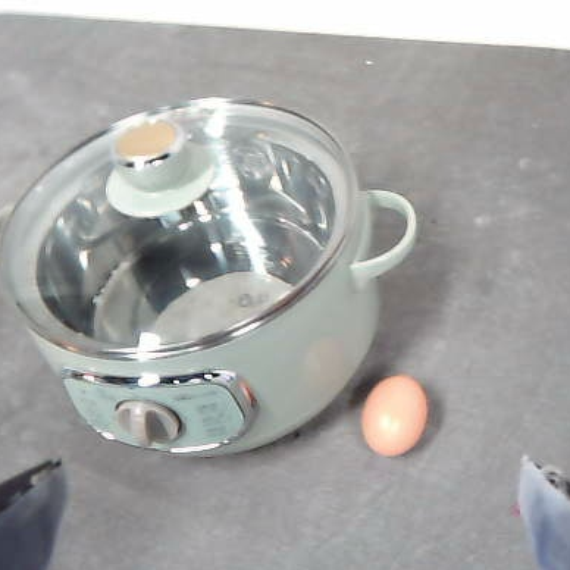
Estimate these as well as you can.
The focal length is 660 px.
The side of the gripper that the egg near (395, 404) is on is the right.
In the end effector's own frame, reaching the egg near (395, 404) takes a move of 0.058 metres right, 0.119 metres down and 0.279 metres forward.
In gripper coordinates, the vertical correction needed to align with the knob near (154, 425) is 0.113 metres down.
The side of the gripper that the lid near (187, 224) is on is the left.
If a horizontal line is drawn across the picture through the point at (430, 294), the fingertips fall below it.
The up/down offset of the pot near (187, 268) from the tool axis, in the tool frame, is 0.061 metres down.
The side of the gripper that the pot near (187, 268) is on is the left.
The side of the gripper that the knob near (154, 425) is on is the left.
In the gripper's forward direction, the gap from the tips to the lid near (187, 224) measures 0.407 metres.
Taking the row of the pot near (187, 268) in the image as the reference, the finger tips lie below it.
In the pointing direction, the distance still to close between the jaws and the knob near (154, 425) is 0.238 metres.
